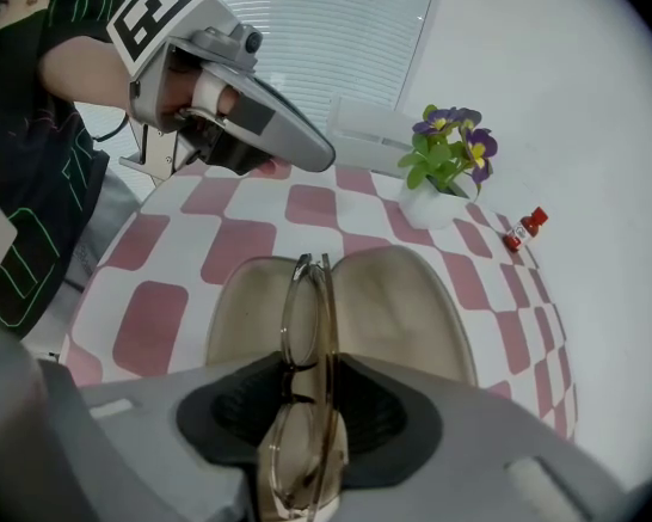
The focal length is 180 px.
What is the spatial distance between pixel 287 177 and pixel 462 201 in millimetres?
241

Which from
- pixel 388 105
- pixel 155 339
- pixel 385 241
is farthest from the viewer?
pixel 388 105

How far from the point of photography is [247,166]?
0.484 feet

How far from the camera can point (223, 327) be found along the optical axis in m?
0.122

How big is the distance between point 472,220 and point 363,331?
33.5 centimetres

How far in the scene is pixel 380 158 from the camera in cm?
63.0

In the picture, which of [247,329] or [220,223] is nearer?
[247,329]

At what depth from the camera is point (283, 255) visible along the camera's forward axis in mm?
173

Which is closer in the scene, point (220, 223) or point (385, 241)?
point (220, 223)

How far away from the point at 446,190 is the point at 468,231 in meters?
0.117

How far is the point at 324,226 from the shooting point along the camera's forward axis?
20.6 cm

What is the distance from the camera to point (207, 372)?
0.059 meters

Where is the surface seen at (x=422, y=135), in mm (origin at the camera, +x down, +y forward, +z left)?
(-129, 155, -101)

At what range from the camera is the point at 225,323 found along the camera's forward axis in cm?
12.4

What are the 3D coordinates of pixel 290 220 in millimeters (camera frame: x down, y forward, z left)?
(-47, 202, 40)

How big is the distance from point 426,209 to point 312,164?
0.522 feet

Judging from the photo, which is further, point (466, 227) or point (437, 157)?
point (466, 227)

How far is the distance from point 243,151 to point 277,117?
0.061m

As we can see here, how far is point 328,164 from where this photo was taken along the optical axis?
12.7 centimetres

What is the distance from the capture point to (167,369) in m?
0.094

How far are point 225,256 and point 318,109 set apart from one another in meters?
0.645

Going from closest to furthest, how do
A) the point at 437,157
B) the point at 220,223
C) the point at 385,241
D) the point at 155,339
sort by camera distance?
the point at 155,339
the point at 437,157
the point at 220,223
the point at 385,241

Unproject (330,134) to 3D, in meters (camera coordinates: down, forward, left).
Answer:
(-0.445, 0.561, -0.020)
